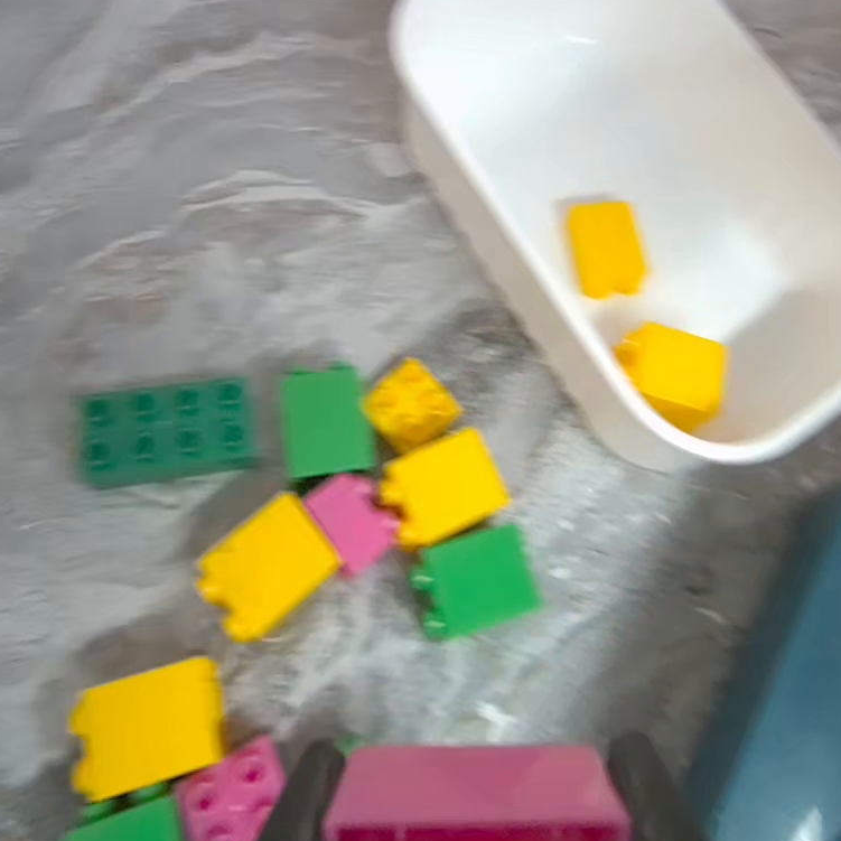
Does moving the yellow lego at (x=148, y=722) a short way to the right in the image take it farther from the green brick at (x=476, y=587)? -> no
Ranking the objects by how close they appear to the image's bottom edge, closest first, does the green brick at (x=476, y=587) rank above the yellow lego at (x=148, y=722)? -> no
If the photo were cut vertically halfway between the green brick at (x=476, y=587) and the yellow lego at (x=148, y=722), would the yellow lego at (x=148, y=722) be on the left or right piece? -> left
